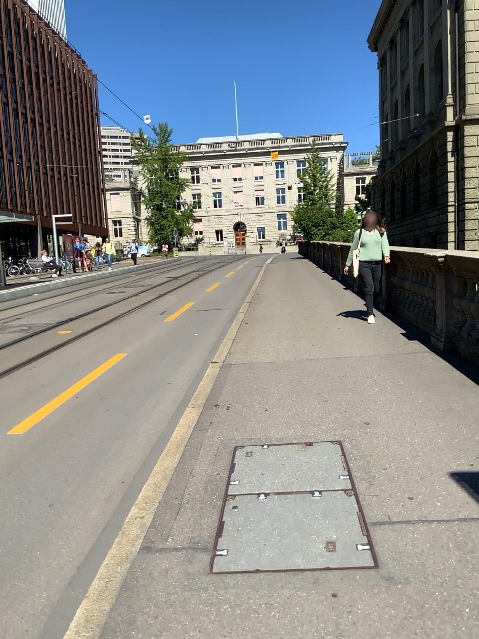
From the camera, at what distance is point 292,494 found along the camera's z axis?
114 inches

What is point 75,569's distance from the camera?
2514 mm

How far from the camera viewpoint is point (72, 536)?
9.27 feet

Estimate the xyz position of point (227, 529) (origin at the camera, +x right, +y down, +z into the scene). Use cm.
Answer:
(-7, 104, 260)

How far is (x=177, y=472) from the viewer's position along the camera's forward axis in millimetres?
3398

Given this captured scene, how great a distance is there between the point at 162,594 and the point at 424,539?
1164 millimetres

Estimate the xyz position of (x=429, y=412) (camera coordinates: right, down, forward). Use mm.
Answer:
(1435, 716, 4039)

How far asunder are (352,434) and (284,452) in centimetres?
53

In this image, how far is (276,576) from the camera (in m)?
2.20

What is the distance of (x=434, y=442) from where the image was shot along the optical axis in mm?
3439

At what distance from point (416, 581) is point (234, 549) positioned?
79 centimetres

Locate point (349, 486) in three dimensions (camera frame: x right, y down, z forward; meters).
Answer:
(0.60, 0.93, 2.91)

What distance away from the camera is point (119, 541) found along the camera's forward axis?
2.59 meters

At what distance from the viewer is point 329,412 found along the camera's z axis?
4172mm

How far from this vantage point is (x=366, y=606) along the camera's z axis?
6.51 ft
